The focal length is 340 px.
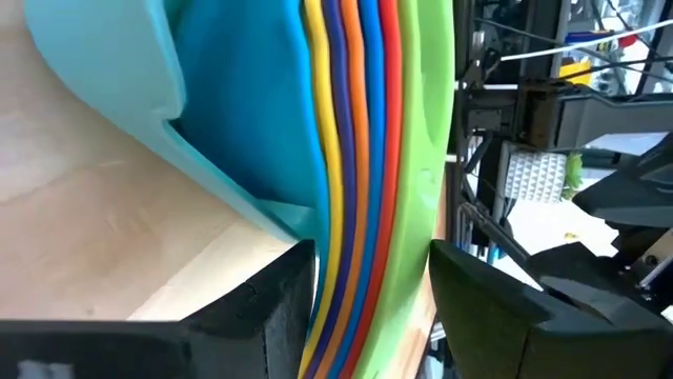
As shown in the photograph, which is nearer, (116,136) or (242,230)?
(116,136)

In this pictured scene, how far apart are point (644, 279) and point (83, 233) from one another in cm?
26.4

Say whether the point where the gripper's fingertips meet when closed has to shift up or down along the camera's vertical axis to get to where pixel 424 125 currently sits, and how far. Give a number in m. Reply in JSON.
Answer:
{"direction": "up", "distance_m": 0.036}

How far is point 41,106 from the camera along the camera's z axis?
7.7 cm

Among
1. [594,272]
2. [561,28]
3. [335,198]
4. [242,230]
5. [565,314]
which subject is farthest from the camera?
[561,28]

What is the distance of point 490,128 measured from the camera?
1.541 ft

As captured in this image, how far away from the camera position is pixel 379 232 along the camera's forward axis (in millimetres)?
86

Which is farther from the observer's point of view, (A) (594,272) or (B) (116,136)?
(A) (594,272)

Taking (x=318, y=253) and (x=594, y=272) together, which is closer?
(x=318, y=253)

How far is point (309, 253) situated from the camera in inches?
3.72

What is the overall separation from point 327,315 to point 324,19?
73 millimetres

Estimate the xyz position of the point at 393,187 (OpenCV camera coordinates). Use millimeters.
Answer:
(13, -1, 83)

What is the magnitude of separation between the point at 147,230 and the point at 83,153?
0.096 ft

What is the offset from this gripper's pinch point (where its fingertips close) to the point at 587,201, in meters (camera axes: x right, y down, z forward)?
(0.098, -0.015, 0.038)

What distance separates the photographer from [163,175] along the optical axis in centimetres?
10.7

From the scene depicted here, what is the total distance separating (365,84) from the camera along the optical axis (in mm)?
77

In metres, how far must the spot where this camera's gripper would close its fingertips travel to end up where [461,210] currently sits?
0.503

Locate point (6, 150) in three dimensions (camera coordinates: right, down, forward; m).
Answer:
(-0.072, -0.009, 0.073)

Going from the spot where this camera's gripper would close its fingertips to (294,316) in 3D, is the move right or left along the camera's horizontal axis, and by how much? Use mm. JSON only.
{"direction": "left", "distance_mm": 20}

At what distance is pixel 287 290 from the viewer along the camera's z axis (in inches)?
2.83

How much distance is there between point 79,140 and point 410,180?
0.084m

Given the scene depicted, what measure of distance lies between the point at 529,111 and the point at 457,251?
421 millimetres

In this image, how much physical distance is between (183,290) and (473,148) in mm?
490

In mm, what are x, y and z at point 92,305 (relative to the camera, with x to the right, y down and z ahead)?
(-68, 31, 93)

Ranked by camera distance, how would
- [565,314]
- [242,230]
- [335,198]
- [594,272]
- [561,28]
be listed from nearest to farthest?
[565,314], [335,198], [242,230], [594,272], [561,28]

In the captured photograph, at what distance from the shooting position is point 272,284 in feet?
0.240

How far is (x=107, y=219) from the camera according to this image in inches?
3.69
